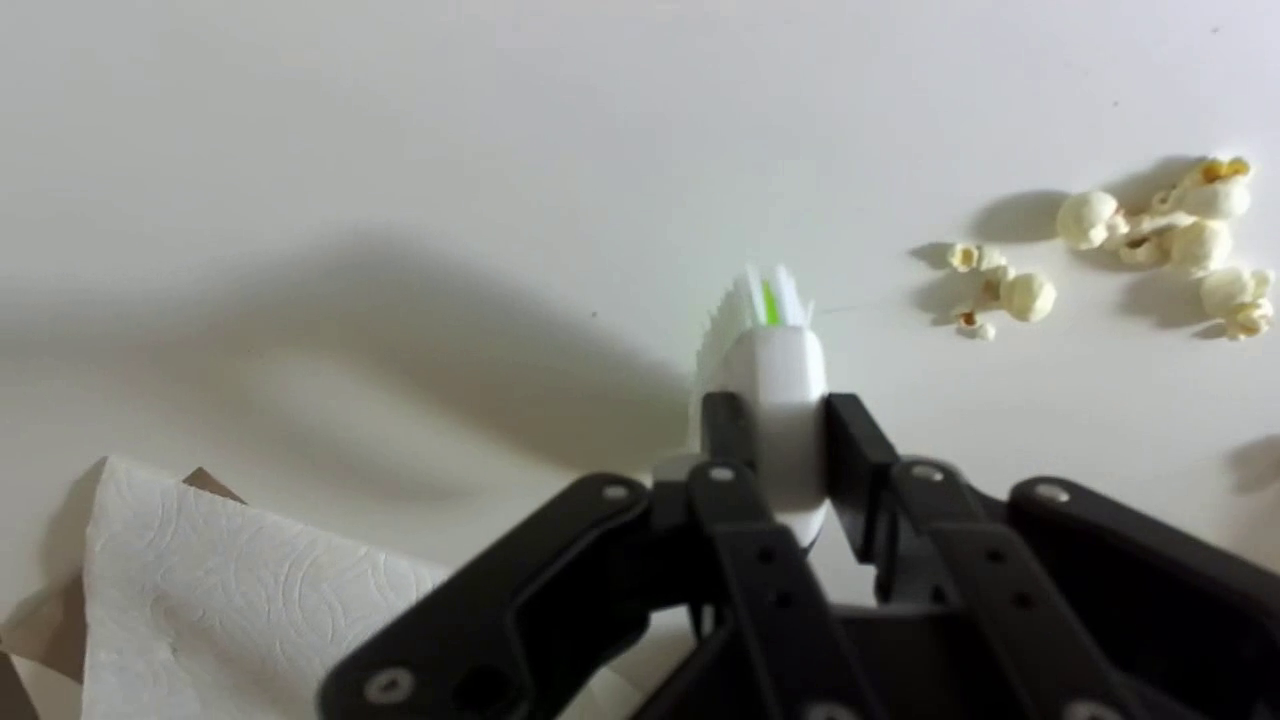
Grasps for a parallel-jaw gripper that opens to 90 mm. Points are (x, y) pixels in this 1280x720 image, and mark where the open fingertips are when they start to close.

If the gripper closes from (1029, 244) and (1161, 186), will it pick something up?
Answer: No

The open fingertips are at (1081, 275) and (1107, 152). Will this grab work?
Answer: Yes

